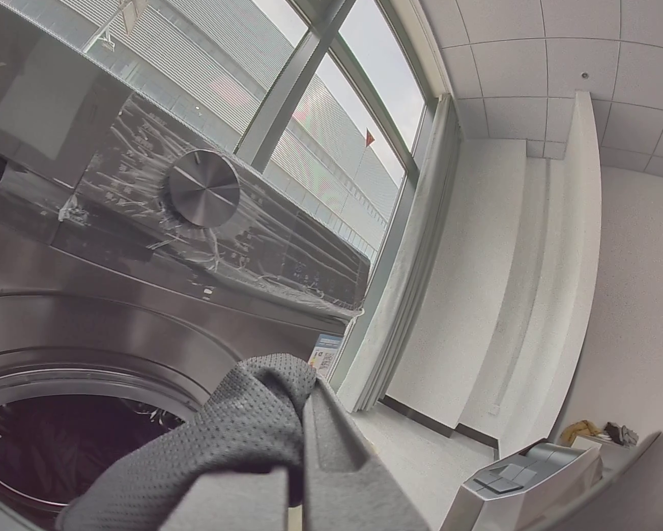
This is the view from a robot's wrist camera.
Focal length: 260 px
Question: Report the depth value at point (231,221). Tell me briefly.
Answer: In this image, the depth of point (231,221) is roughly 0.7 feet.

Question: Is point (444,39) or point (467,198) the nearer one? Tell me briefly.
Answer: Of point (467,198) and point (444,39), the one nearer the lens is point (444,39).

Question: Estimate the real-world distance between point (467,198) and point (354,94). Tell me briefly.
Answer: As the crow flies, point (467,198) to point (354,94) is 5.4 feet.

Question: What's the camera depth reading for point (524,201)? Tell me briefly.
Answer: Point (524,201) appears at a camera distance of 7.7 feet.

